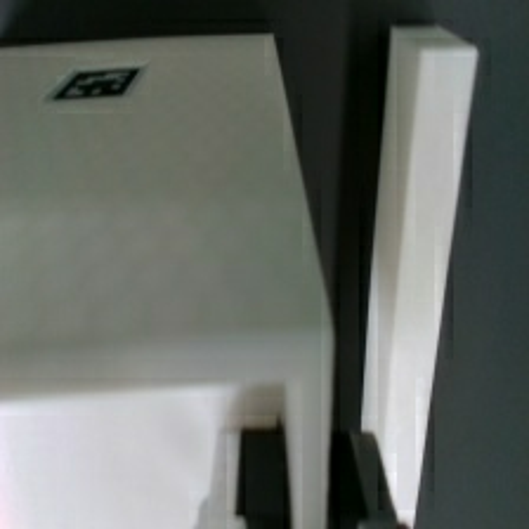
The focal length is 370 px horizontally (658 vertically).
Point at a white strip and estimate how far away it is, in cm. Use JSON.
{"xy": [430, 79], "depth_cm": 13.2}
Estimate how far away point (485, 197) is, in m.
0.179
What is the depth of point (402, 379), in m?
0.168
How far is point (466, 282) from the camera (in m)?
0.191
